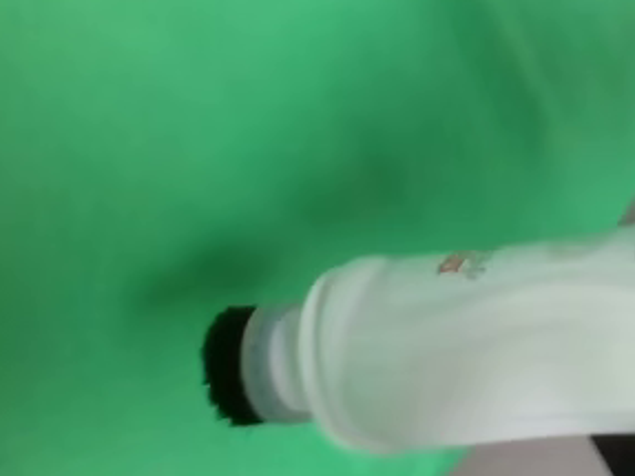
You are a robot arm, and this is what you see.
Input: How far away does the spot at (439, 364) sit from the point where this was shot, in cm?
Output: about 24.0 centimeters
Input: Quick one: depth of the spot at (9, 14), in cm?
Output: about 35.6 centimeters
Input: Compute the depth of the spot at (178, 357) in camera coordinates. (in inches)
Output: about 15.3 inches
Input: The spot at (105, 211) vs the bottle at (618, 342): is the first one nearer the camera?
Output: no
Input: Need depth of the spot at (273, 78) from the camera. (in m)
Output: about 0.420 meters
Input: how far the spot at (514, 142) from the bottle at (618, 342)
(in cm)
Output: about 30.0 centimeters
